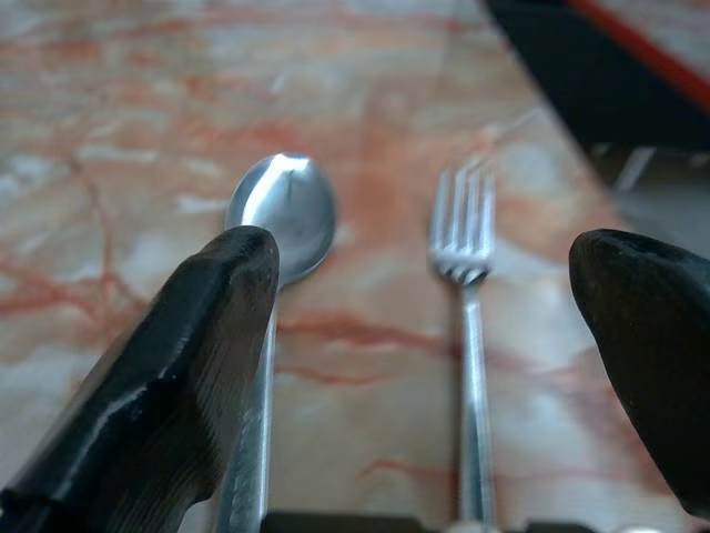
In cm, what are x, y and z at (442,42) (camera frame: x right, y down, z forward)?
(7.4, -18.5, 37.3)

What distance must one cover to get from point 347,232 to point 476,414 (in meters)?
0.083

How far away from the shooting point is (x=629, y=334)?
0.080m

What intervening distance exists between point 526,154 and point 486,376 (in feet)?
0.466

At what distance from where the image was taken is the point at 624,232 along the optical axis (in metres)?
0.086

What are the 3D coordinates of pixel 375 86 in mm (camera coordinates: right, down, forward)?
(14, -115, 290)

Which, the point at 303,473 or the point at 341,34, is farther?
the point at 341,34

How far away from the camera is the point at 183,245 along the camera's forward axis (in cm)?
17.0

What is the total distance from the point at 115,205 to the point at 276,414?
120 millimetres

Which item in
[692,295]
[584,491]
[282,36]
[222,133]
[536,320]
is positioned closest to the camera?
[692,295]

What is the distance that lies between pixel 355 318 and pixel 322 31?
315 millimetres

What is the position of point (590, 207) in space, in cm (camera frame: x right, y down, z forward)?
(10.6, -2.5, 19.9)

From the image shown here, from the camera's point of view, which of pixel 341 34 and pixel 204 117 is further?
pixel 341 34

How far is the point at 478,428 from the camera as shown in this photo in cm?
12.1

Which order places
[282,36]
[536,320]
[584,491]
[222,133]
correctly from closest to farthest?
1. [584,491]
2. [536,320]
3. [222,133]
4. [282,36]

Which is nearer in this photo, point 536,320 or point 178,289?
point 178,289

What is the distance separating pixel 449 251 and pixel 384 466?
8.1cm

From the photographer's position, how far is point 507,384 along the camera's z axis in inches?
5.19

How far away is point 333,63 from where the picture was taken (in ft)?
1.037

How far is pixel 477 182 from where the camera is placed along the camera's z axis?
0.672 ft

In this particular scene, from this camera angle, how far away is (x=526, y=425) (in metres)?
0.123

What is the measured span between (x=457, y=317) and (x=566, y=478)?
0.181 feet

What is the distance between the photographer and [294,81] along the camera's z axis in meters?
0.287
